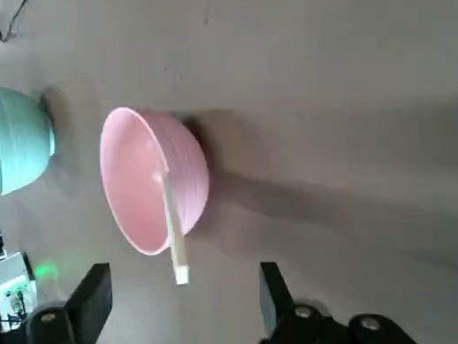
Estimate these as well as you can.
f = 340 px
Question: fingertips to the pink bowl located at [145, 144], forward component along the gripper's axis only (mm)? A rough figure will do. Return JSON.
Answer: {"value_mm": 166}

Question: What's the left-right and up-down distance between where the gripper is pointing and the pink bowl (mm)? A rough figure will do. Return JSON. Positive means right and up.
Answer: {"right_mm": -48, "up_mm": 42}

